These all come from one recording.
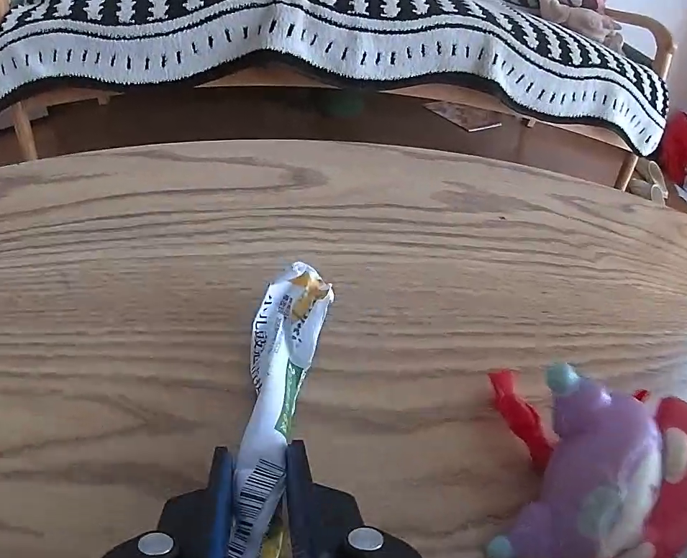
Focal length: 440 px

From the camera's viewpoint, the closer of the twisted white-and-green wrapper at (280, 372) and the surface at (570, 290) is the twisted white-and-green wrapper at (280, 372).
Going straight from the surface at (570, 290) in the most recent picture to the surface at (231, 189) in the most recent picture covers 7 inches.
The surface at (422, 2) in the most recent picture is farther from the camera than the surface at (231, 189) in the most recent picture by 21 inches.
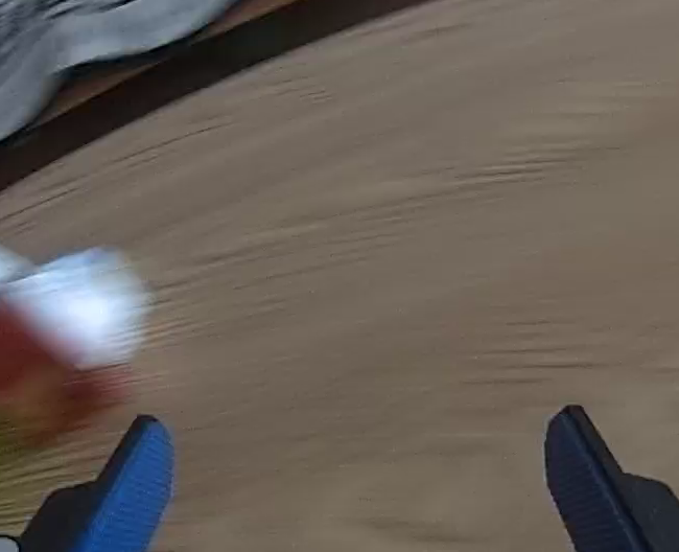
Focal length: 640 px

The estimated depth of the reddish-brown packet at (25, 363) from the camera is 11 inches.
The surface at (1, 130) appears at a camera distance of 43 inches.
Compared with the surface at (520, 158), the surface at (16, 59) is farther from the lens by 27 inches.
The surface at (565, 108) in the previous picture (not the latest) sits 35 inches from the camera.
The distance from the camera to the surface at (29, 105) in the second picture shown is 43 inches.
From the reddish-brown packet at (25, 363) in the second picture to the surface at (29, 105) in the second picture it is 39 inches.
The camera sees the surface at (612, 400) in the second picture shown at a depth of 9 inches.
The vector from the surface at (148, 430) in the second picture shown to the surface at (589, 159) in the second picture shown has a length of 11 inches.
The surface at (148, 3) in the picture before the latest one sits 26 inches from the camera.
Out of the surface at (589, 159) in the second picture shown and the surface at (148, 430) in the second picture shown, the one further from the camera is the surface at (589, 159) in the second picture shown.
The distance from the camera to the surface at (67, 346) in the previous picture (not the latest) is 6 inches.
